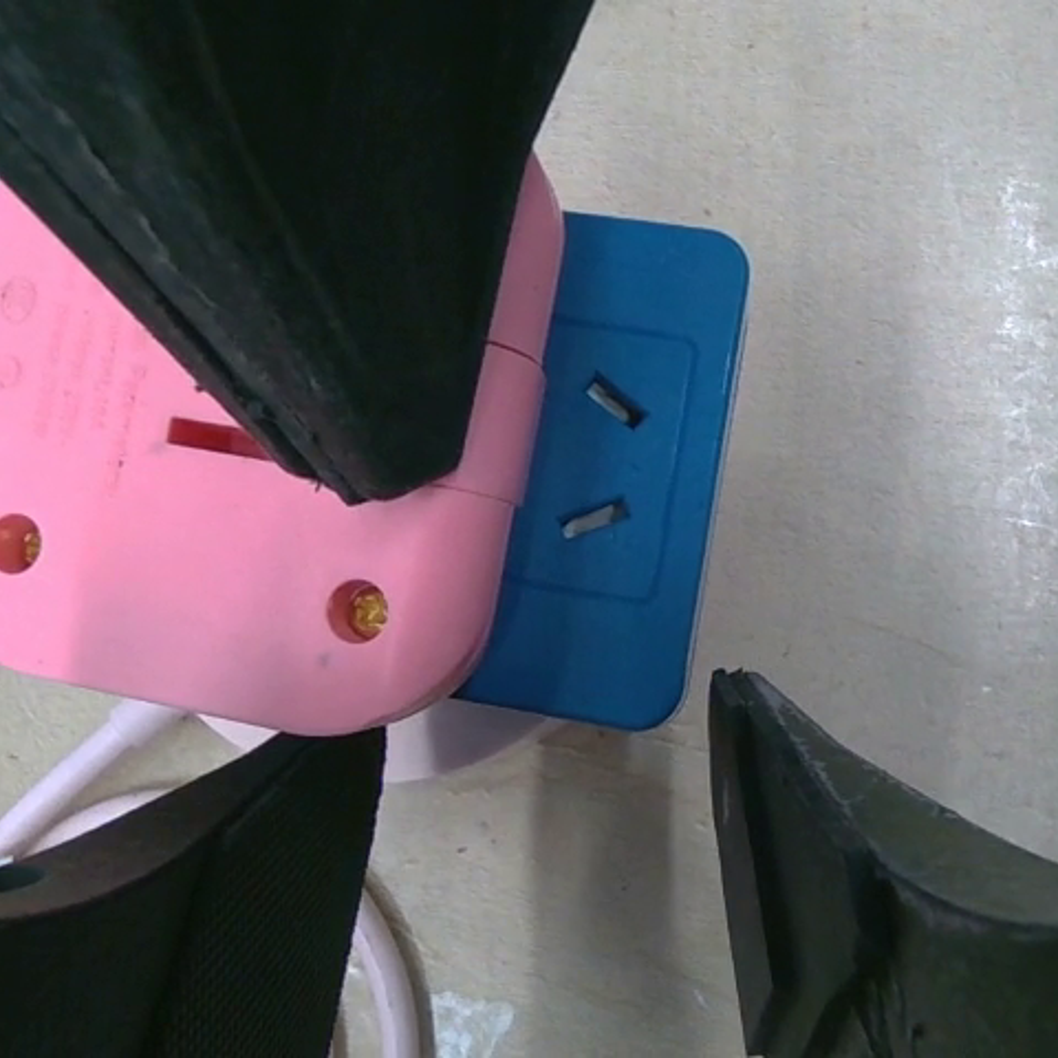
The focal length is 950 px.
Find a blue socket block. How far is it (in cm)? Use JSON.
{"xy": [585, 662], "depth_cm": 10.5}
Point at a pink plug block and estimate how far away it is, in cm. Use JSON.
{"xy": [157, 574], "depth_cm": 9.1}
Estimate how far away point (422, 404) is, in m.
0.075
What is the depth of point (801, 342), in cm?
19.7
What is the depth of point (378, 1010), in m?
0.184
